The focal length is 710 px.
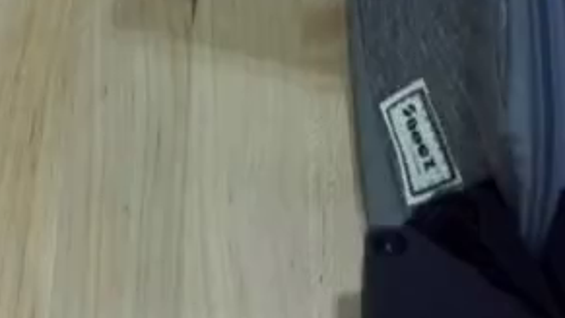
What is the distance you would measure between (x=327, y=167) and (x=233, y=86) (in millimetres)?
51

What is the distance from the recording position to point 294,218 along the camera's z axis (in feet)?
0.86

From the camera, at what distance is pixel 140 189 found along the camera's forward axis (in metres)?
0.27

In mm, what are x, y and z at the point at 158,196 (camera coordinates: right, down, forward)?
(-46, 14, 269)

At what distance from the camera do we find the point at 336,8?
293 millimetres

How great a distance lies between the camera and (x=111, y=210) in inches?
10.56

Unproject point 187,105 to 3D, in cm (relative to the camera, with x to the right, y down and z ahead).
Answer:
(-3.7, -2.1, 28.2)

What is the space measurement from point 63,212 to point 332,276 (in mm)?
102

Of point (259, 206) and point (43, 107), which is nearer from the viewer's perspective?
point (259, 206)

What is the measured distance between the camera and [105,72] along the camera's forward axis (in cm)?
29.0

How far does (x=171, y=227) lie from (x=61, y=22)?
103mm

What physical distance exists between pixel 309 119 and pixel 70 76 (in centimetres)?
9.7

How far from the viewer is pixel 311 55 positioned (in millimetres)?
286

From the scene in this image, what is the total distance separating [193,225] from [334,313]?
0.200 ft

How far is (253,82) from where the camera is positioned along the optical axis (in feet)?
0.93

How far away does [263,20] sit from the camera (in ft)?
0.96

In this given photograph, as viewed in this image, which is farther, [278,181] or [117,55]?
[117,55]

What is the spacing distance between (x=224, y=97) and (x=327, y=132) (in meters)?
0.04

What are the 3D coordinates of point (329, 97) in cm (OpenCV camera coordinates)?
(1.9, -2.4, 27.8)

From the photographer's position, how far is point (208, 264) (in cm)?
25.8
